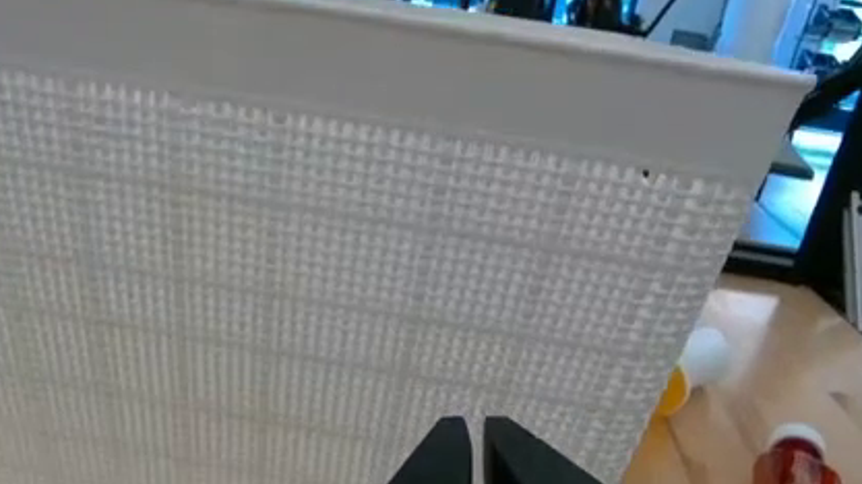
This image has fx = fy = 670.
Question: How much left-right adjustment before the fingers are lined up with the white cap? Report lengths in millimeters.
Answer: 212 millimeters right

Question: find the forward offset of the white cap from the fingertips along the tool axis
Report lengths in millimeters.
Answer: 248 millimeters

